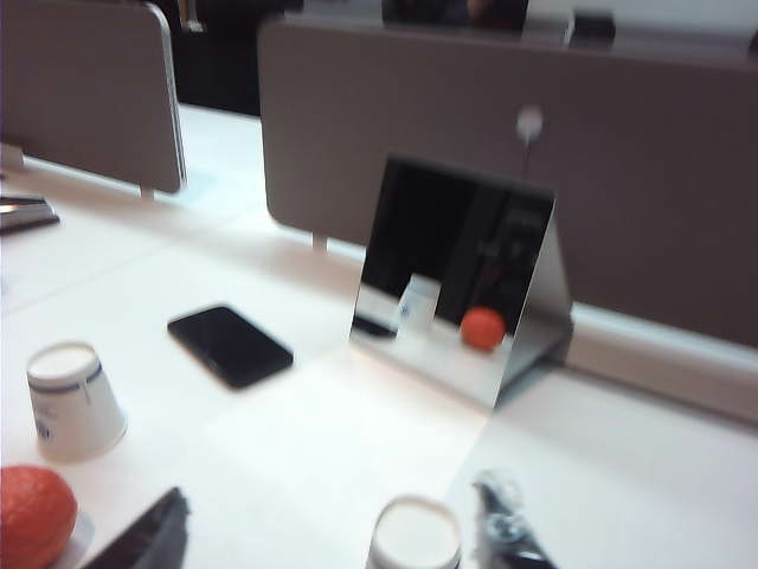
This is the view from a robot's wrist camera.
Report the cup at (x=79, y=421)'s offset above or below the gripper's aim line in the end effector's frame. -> 257 mm down
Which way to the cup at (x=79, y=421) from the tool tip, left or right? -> left
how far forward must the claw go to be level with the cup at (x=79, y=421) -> 261 mm
